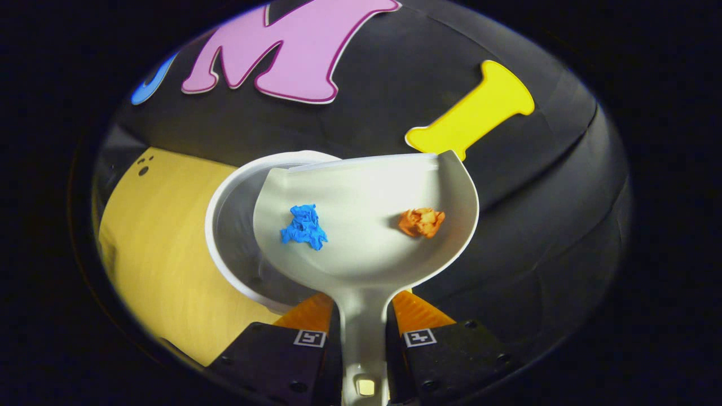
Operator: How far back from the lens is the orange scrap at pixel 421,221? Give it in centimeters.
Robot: 15.3 centimetres
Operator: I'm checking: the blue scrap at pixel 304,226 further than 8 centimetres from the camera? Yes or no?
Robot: Yes
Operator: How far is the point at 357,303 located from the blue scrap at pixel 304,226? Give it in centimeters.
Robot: 9.3 centimetres
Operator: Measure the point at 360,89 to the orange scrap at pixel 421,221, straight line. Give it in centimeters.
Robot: 24.3 centimetres
